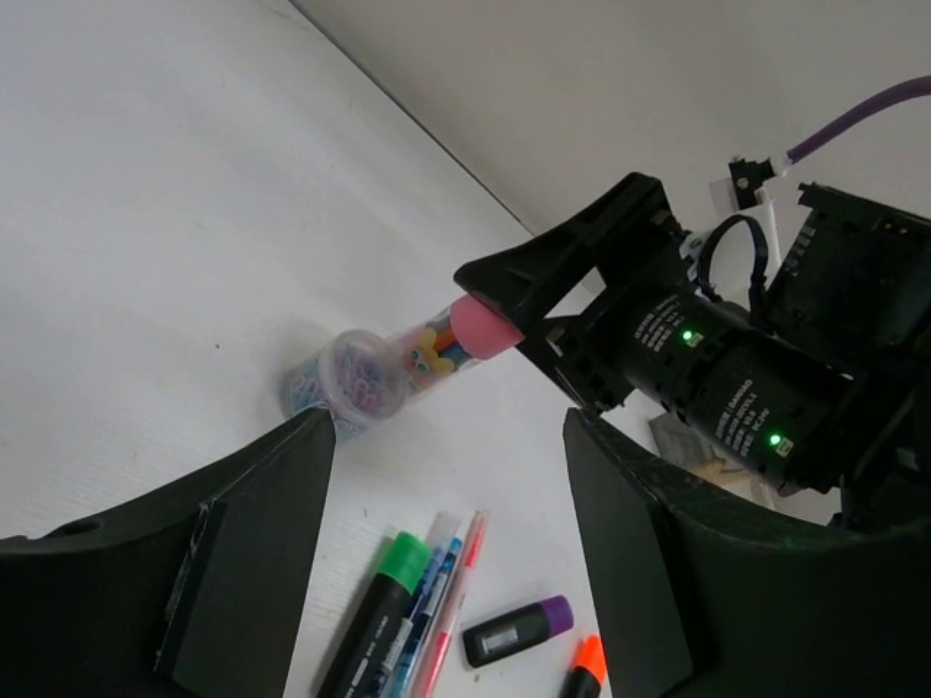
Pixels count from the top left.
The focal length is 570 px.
(1) Looking at the purple-and-black marker @ [517, 634], how wide is it?
Solution: 26 millimetres
(2) Which one is less deep in the scene, the green-and-black highlighter @ [381, 618] or the purple-and-black marker @ [517, 634]?
Solution: The green-and-black highlighter
(3) How far would I have to move to get from the pink-capped glue stick @ [463, 338] to the purple-and-black marker @ [517, 634] in a straight line?
Solution: 210 millimetres
